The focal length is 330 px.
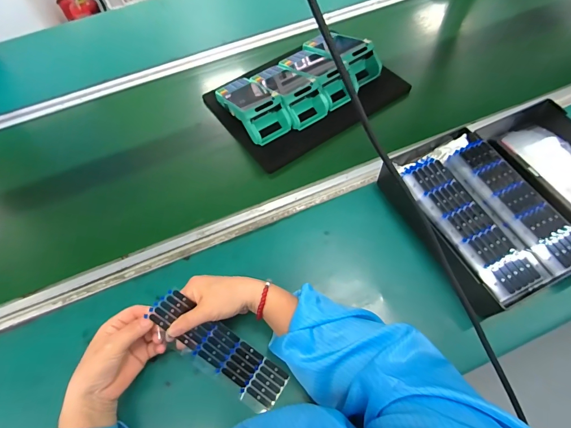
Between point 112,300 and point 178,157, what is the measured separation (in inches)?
11.08

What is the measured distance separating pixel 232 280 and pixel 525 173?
423mm

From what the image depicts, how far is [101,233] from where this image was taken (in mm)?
596

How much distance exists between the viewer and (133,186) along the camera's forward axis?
60.5 centimetres

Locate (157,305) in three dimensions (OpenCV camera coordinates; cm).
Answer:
(-15.3, 11.0, 38.7)

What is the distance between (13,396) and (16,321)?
98mm

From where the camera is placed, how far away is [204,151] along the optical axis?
627mm

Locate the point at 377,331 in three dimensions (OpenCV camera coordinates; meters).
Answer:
(0.102, 0.131, 0.372)

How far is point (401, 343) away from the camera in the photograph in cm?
34.8

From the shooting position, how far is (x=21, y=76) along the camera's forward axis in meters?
0.887

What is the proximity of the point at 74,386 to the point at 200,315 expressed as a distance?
0.154 meters

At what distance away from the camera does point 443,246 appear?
46.5cm

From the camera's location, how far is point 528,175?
468 mm

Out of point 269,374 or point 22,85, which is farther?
point 22,85

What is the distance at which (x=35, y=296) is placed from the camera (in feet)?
1.580

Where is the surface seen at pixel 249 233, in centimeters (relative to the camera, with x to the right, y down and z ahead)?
(-5.8, 3.1, 52.5)

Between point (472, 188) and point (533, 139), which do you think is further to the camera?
point (533, 139)

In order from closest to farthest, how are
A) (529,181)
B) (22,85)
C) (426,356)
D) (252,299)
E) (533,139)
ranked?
(426,356) → (252,299) → (529,181) → (533,139) → (22,85)

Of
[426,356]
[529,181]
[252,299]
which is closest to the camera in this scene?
[426,356]

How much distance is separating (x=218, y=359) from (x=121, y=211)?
34.5 centimetres

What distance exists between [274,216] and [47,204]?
408mm

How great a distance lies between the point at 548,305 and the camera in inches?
18.49

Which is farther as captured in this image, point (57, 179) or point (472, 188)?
point (57, 179)
